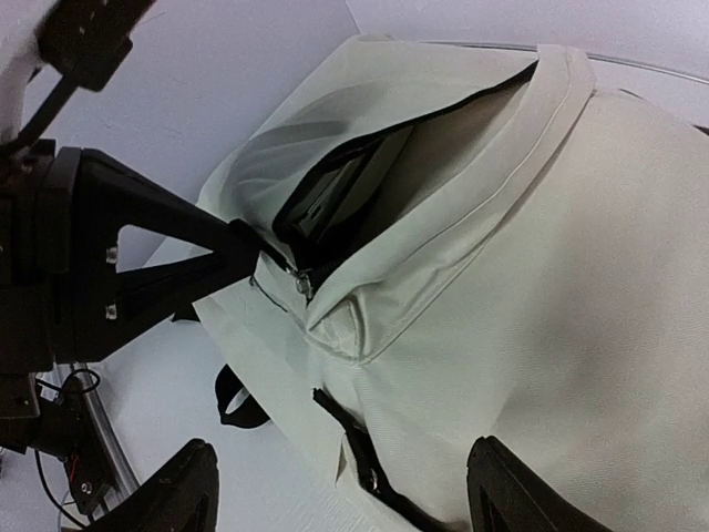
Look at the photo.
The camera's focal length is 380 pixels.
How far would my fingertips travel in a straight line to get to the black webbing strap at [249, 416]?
21.0 cm
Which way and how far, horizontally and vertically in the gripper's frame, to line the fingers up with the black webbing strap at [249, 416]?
left 7.8 cm, down 14.1 cm
